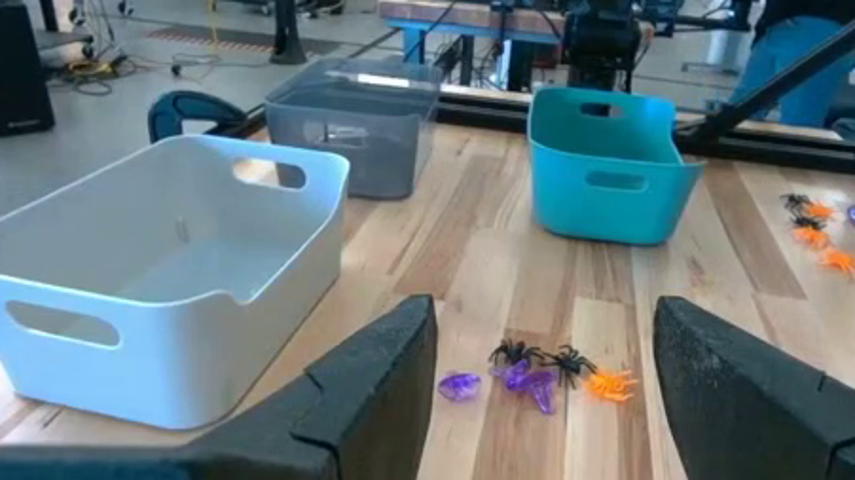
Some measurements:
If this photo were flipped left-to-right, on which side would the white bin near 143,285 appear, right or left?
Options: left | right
right
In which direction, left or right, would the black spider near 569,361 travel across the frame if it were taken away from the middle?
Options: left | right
right
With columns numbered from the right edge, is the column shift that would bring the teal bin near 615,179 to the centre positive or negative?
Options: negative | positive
positive
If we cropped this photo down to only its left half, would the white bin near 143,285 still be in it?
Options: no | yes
yes
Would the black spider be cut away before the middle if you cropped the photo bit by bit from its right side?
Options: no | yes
yes
